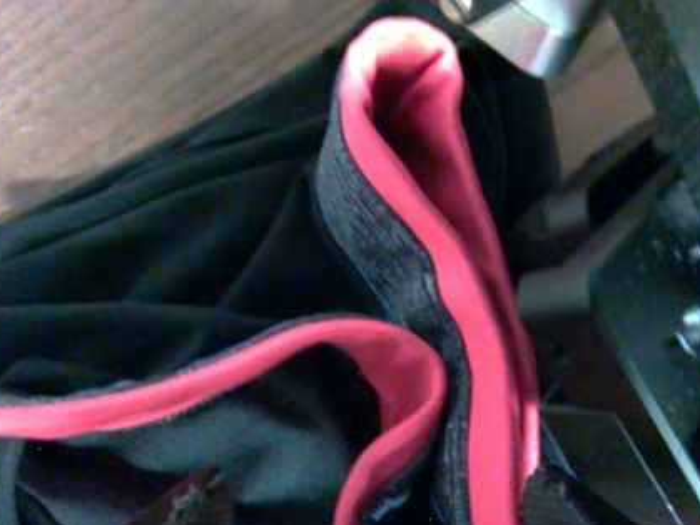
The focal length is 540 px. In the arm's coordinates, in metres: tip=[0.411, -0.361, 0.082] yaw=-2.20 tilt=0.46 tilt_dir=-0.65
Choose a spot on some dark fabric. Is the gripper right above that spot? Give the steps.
Dark fabric: pixel (77, 300)
Where the gripper would land: (373, 413)
Offset right in the picture ≈ -0.096 m
Offset up in the picture ≈ 0.034 m
Picture right, in the arm's axes = (cos(yaw), sin(yaw)) = (cos(-2.20), sin(-2.20)) = (-0.589, -0.808)
Picture up, in the arm's axes = (-sin(yaw), cos(yaw)) = (0.808, -0.589)
Move = offset right · picture right + offset up · picture up = -0.096 · (-0.589, -0.808) + 0.034 · (0.808, -0.589) = (0.084, 0.058) m
Goal = tip + move = (0.411, -0.361) + (0.084, 0.058) = (0.495, -0.303) m
Distance to move = √(0.084² + 0.058²) = 0.102 m
Lined up (within 0.02 m)? 0.102 ≥ 0.02, so no
